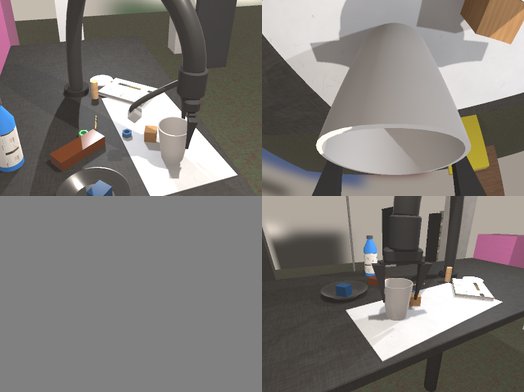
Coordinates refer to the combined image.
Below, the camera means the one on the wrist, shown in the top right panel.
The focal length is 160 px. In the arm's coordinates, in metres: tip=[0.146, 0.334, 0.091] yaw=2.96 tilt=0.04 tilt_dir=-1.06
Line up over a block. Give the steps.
Block: pixel (493, 11)
Spot straight below the gripper: (395, 82)
Error right in the image ≈ 0.063 m
Error up in the image ≈ 0.085 m
Image right, in the arm's axes = (cos(yaw), sin(yaw)) = (cos(2.96), sin(2.96)) = (-0.984, 0.181)
Image up, in the arm's axes = (-sin(yaw), cos(yaw)) = (-0.181, -0.984)
Move = error right * image right + error up * image up = 0.063 * (-0.984, 0.181) + 0.085 * (-0.181, -0.984) = (-0.077, -0.072) m
New position = tip + move = (0.146, 0.334) + (-0.077, -0.072) = (0.069, 0.262) m
Length of the move = sqrt((-0.077)^2 + (-0.072)^2) = 0.105 m
Lined up before the move (within 0.02 m)? 0.105 >= 0.02, so no
